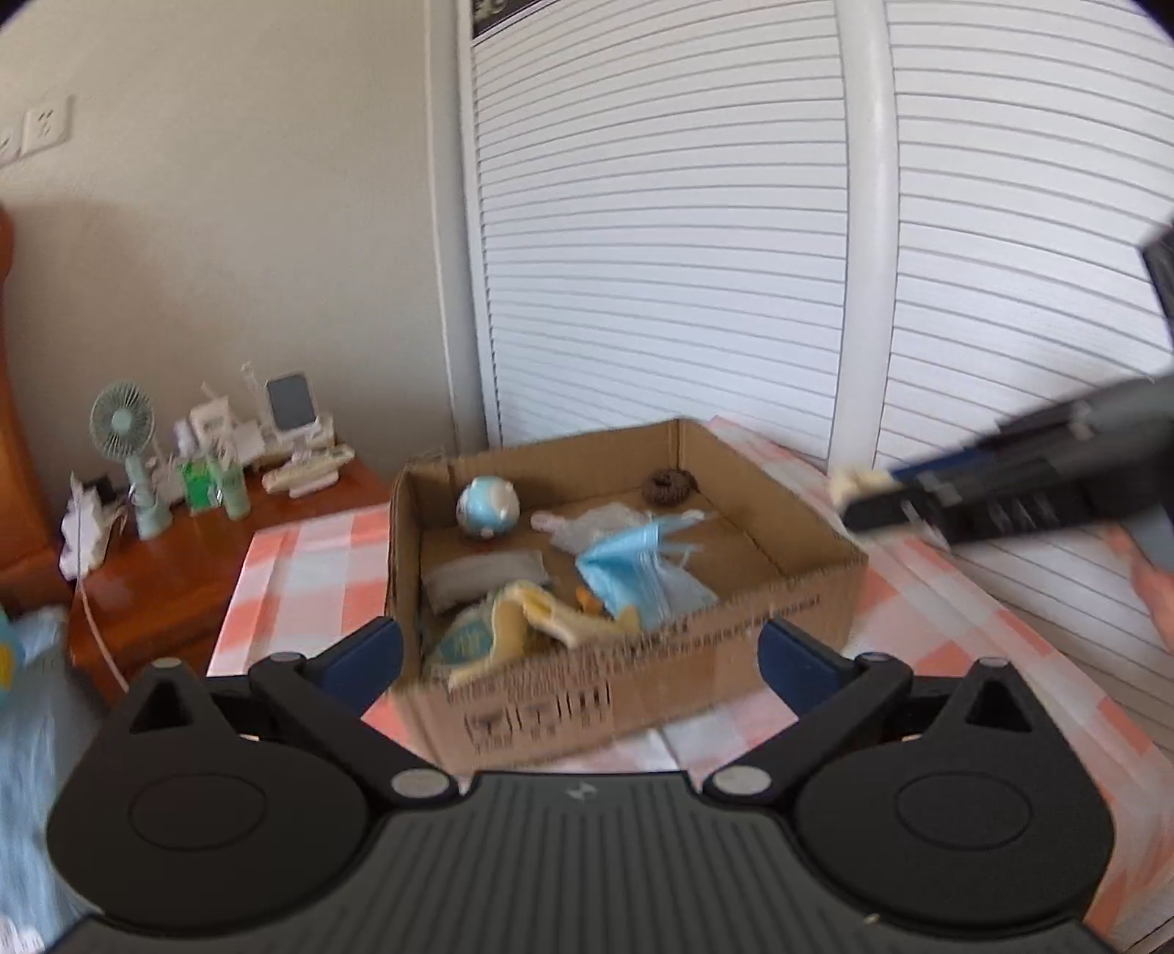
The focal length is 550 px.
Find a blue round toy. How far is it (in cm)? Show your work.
Position in the image: (486, 508)
Edges: (456, 507), (519, 507)
Size in the image = 519 - 456 = 63 px
Physical size ≈ 4.8 cm
Distance = focal length × physical size / size in the image = 550 × 4.8 / 63 = 41.9 cm
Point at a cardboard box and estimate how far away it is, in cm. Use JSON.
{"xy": [772, 558], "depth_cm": 36.5}
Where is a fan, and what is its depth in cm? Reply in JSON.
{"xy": [119, 419], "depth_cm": 52.5}
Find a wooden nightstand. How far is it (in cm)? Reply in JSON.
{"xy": [161, 594], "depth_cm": 46.9}
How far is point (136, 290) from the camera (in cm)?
60.5
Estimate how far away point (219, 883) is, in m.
0.04
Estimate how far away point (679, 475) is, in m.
0.47
